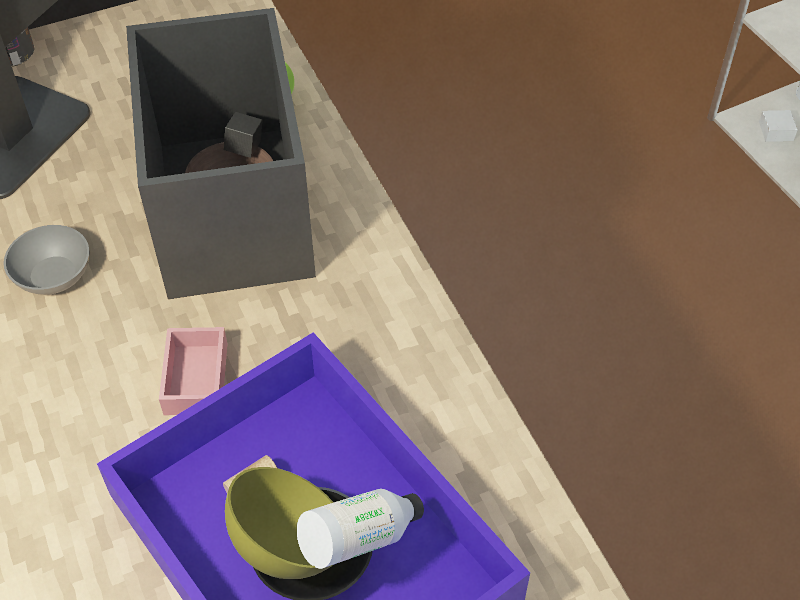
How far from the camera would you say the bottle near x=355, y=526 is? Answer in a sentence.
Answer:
From where the picture was taken, the bottle near x=355, y=526 is about 120 cm away.
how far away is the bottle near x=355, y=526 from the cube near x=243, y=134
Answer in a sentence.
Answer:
The vector from the cube near x=243, y=134 to the bottle near x=355, y=526 has a length of 66 cm.
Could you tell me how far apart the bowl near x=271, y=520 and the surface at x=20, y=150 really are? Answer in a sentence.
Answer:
Going straight from the bowl near x=271, y=520 to the surface at x=20, y=150 covers 74 cm.
